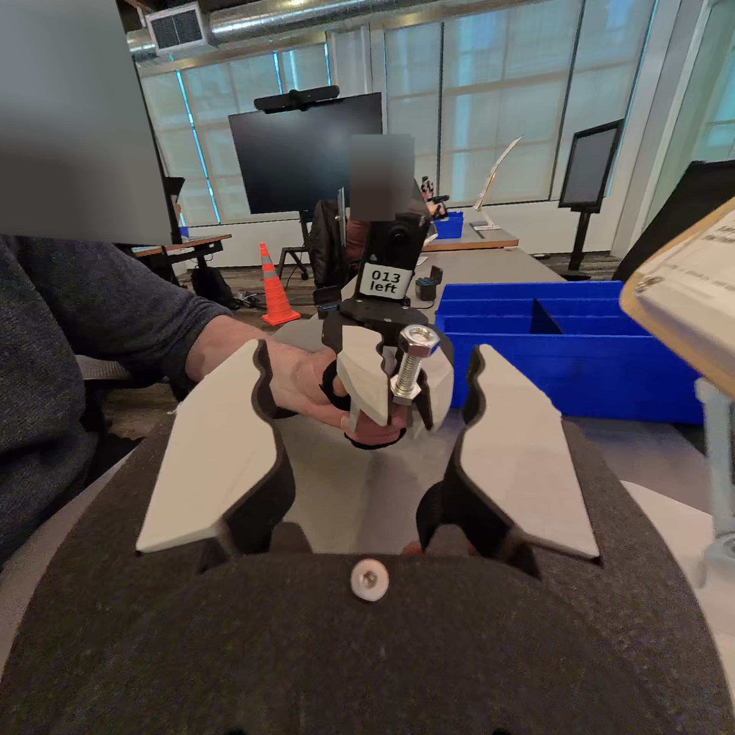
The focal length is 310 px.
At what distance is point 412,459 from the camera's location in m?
0.307

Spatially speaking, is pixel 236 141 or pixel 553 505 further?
pixel 236 141

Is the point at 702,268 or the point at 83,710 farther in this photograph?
the point at 702,268

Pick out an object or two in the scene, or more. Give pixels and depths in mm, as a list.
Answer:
- blue plastic divided bin (556, 350): 302 mm
- orange traffic cone (275, 290): 2859 mm
- large dark screen (306, 151): 3307 mm

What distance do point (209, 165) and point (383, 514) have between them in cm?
621.3

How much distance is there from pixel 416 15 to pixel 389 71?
560 millimetres

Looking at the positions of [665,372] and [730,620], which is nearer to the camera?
[730,620]

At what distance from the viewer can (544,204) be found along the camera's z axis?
428.6 cm

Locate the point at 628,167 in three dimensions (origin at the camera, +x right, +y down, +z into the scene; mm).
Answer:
(3322, -2547, 3927)

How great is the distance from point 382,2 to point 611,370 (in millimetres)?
4751

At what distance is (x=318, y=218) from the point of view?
2096mm

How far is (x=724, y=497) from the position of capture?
18.4 cm

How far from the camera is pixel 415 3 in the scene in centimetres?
318.1

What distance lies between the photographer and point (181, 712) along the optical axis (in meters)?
0.037

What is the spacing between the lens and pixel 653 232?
3.545ft

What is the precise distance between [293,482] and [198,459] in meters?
0.023

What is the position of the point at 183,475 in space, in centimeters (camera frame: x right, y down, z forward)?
(-4.1, 2.4, 6.9)

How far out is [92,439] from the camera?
371mm
